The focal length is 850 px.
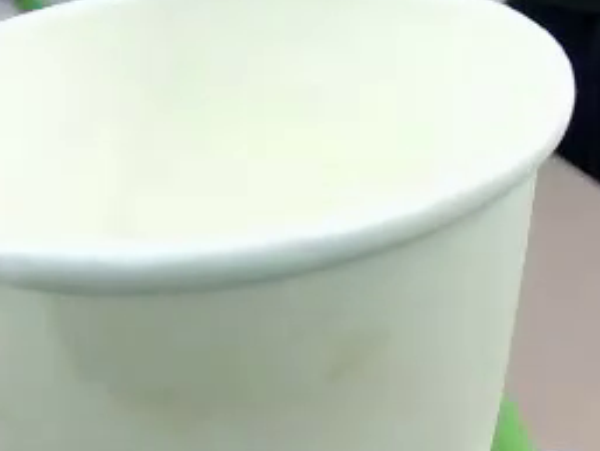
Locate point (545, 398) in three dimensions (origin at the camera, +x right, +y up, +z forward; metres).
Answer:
(0.110, -0.077, 0.366)

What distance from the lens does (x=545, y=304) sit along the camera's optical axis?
16.87 inches

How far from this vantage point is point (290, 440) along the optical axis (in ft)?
0.247

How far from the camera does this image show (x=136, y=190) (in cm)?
13.8

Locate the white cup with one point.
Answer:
(211, 279)

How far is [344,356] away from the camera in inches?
2.81

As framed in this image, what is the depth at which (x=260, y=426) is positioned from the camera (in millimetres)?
73

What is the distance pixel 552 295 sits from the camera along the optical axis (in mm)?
433

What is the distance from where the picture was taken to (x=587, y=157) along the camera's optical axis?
0.591 metres

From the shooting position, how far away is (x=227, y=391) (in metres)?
0.070

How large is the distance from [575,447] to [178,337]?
0.312m

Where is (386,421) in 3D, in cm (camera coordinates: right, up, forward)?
(0.8, -1.8, 7.9)
